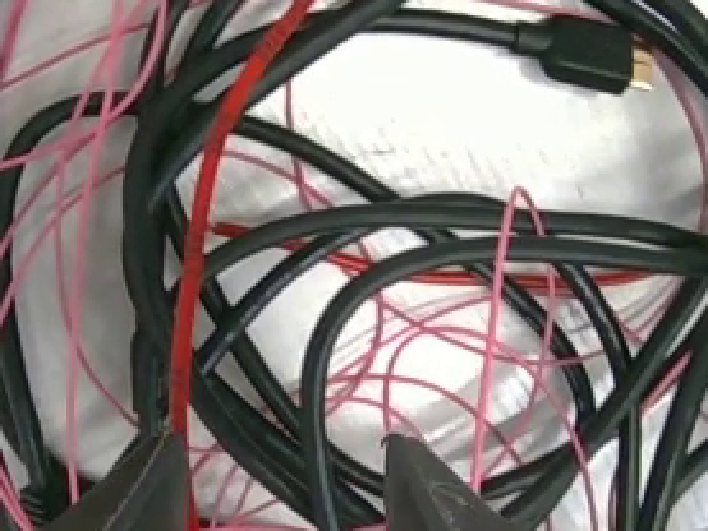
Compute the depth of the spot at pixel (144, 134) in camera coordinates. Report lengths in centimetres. 20.4 cm
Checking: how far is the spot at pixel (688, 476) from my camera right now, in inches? 9.2 in
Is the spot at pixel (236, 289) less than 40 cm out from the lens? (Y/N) Y
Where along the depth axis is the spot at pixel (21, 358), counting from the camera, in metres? 0.221 m
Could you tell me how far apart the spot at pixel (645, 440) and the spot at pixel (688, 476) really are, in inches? 0.7 in
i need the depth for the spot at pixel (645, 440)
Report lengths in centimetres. 25.1 cm
